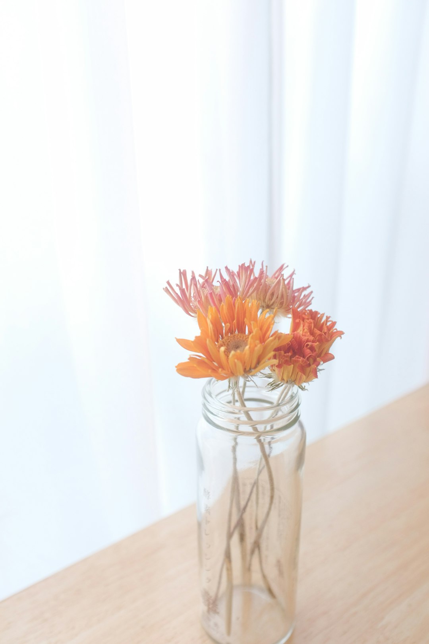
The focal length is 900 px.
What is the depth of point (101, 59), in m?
0.659
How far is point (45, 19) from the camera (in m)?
0.636
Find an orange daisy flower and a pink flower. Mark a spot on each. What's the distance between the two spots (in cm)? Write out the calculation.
Orange daisy flower: at (231, 342), depth ≈ 45.1 cm
Pink flower: at (280, 291), depth ≈ 47.7 cm
Difference in the image plane ≈ 3.7 cm
Depth difference = 47.7 - 45.1 = 2.6 cm
Straight-line distance = sqrt(difference in the image plane^2 + depth difference^2) = sqrt(3.7^2 + 2.6^2) = 4.5 cm
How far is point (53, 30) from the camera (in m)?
0.640
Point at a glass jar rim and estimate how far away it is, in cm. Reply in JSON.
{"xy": [241, 414], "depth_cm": 48.5}
